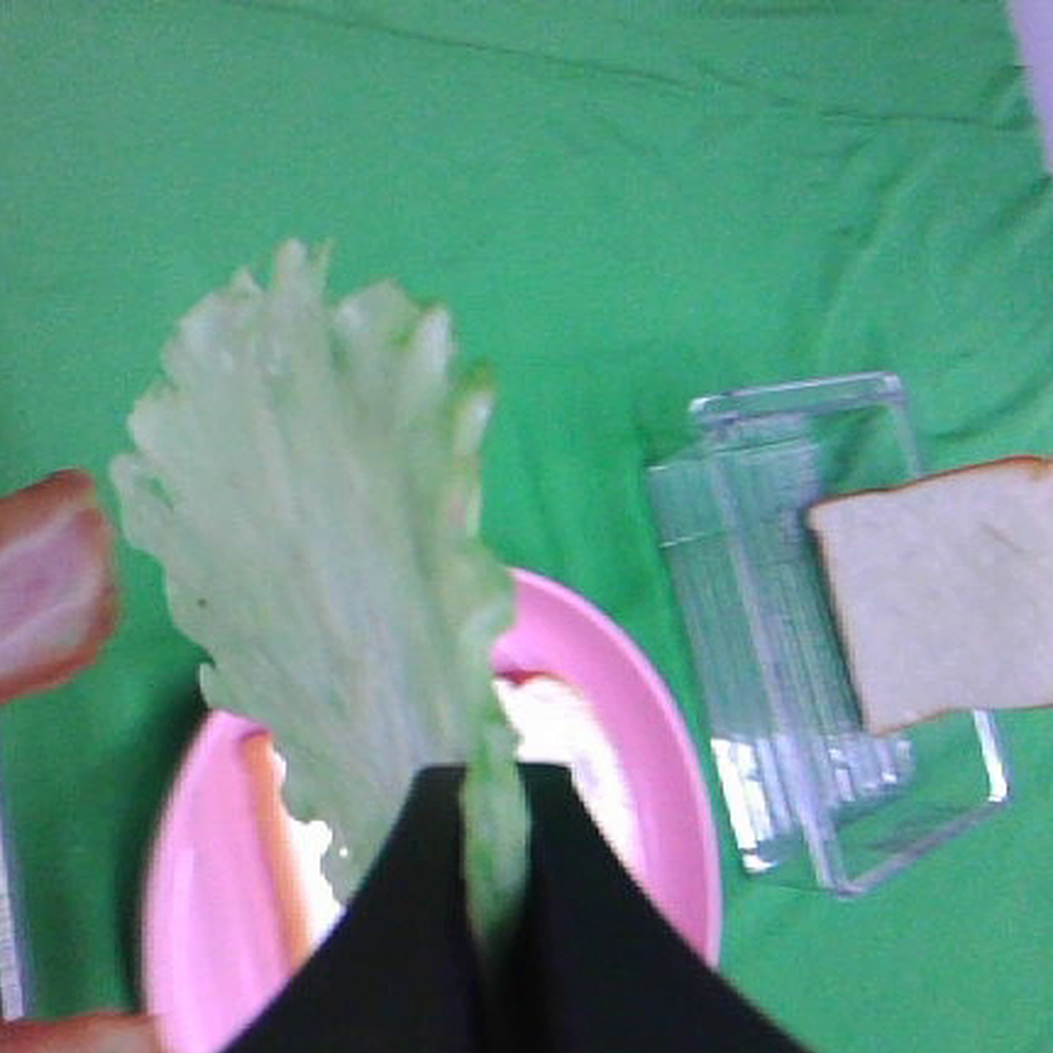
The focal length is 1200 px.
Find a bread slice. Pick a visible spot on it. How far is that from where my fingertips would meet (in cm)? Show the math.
Where the fingertips would meet: pixel (481, 849), depth ≈ 12.1 cm
Bread slice: pixel (1005, 585), depth ≈ 49.6 cm
Ahead = object depth − fingertip depth = 49.6 − 12.1 = 37.5 cm
Right of the fingertips ≈ 21.4 cm
Down from the fingertips ≈ -1.0 cm
Distance = √(ahead² + right² + down²) = √(37.5² + 21.4² + (-1.0)²) = 43.2 cm
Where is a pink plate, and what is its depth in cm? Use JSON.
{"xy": [211, 939], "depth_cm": 34.0}
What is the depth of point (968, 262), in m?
0.703
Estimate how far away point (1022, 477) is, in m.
0.486
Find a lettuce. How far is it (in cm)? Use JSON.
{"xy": [299, 487], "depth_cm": 14.0}
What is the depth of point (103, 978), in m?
0.324
